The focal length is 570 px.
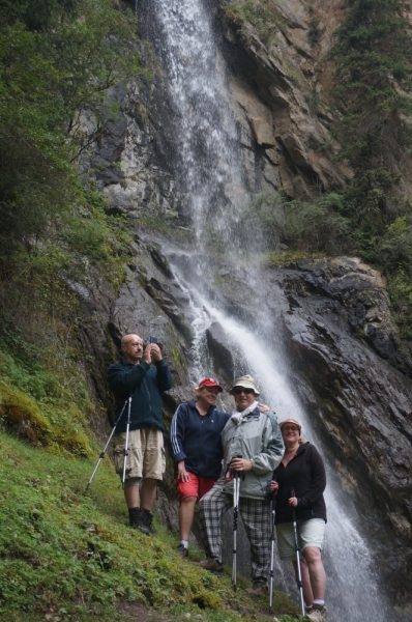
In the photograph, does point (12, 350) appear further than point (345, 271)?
No

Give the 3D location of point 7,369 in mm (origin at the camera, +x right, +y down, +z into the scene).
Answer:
(-2528, 746, 7258)

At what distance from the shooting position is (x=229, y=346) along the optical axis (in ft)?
44.9

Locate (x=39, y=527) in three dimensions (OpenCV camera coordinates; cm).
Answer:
(-115, 149, 393)

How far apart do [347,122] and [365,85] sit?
1.68 m

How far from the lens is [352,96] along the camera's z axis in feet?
78.8

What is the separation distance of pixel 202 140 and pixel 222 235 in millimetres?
4298

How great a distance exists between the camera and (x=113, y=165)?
18.7 meters

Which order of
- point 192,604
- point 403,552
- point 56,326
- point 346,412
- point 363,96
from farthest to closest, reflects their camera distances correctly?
1. point 363,96
2. point 346,412
3. point 403,552
4. point 56,326
5. point 192,604

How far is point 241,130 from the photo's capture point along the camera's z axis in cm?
2348

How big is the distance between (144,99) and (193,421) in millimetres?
17855

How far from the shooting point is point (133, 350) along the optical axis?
5797 mm

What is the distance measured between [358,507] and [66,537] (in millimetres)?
10102

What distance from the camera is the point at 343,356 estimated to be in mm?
15508

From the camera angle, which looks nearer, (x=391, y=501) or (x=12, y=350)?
(x=12, y=350)

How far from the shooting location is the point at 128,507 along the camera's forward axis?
209 inches

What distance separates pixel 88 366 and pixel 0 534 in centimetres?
590

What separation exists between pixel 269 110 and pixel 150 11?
6272 millimetres

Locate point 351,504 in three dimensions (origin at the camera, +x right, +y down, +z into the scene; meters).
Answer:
(3.24, 4.30, 12.66)

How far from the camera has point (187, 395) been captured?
10797mm

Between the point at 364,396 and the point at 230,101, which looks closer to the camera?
the point at 364,396

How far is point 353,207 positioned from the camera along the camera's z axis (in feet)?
71.4

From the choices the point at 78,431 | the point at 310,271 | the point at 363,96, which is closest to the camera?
the point at 78,431
